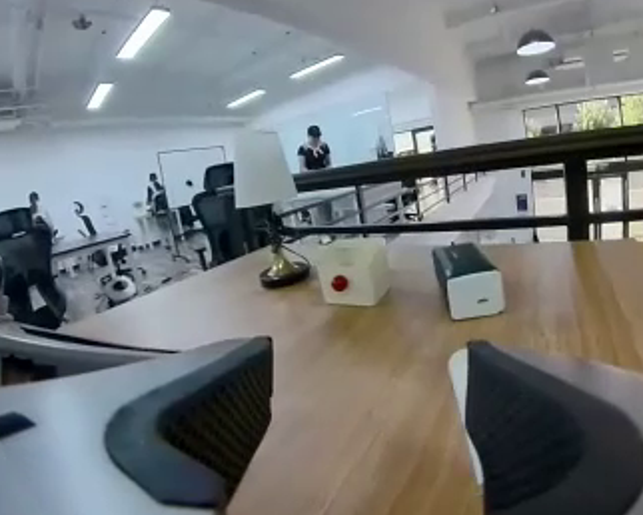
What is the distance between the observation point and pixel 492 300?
1.403 feet

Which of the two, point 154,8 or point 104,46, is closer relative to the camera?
point 154,8

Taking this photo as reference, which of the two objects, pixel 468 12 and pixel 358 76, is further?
pixel 358 76

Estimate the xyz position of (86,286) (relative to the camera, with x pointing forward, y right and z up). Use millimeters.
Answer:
(4051, -3473, -545)

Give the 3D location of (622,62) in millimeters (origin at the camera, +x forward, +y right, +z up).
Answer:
(2921, 5115, 3124)

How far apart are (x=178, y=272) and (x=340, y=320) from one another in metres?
4.125

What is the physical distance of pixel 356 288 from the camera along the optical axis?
1.880 ft

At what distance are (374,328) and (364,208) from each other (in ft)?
7.587

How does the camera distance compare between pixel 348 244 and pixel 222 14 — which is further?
pixel 222 14

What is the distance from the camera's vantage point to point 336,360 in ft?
1.447

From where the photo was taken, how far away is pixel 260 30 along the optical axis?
3766mm

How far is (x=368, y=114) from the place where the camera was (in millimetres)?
5084

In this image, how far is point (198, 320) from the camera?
2.173 ft

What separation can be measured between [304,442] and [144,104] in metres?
6.917

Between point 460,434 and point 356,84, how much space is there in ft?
19.383

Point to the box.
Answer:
(460, 368)

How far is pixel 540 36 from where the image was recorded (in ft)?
7.832

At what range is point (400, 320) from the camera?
501mm
